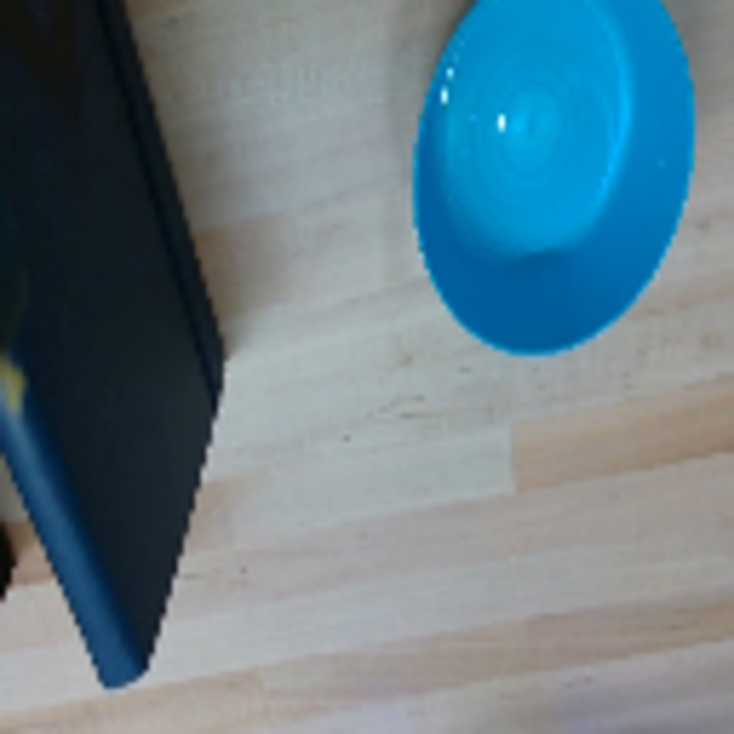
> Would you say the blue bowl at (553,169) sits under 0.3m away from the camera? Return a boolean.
False
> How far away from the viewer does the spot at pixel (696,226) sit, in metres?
0.383m, roughly.
